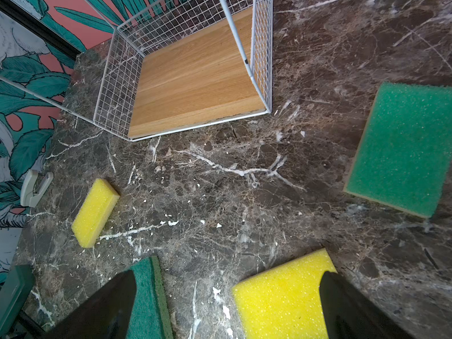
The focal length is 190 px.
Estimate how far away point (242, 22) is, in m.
0.329
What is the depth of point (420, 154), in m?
0.179
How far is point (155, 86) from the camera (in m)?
0.398
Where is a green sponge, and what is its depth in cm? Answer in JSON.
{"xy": [402, 159], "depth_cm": 18.4}
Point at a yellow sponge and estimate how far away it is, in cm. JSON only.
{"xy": [101, 199], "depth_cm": 38.2}
